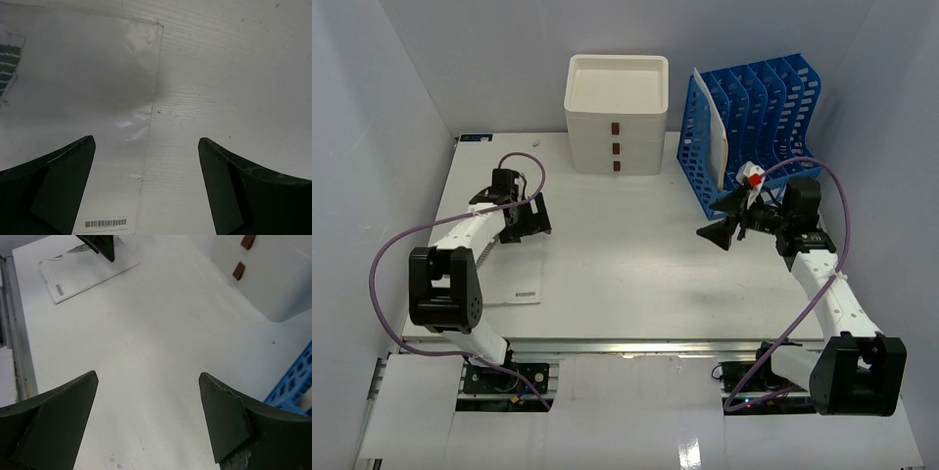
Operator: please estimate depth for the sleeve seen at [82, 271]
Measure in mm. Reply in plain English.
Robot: That's 550 mm.
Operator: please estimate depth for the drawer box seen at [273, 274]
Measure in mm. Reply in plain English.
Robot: That's 356 mm.
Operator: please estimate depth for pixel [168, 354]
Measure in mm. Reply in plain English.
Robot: That's 404 mm.
